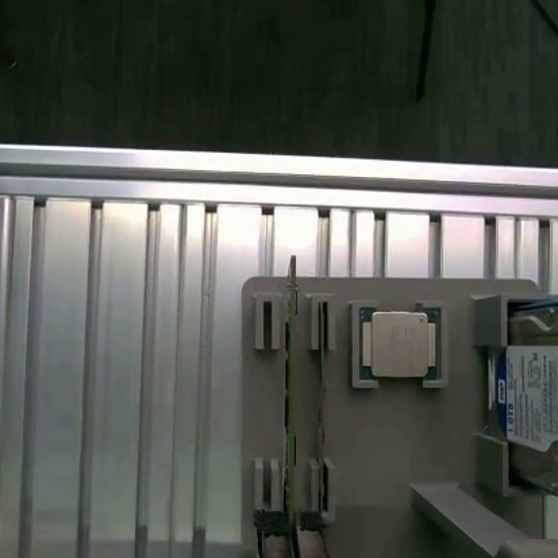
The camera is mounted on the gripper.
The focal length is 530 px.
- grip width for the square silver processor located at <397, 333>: 3.9cm
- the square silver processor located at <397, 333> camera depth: 35.3cm
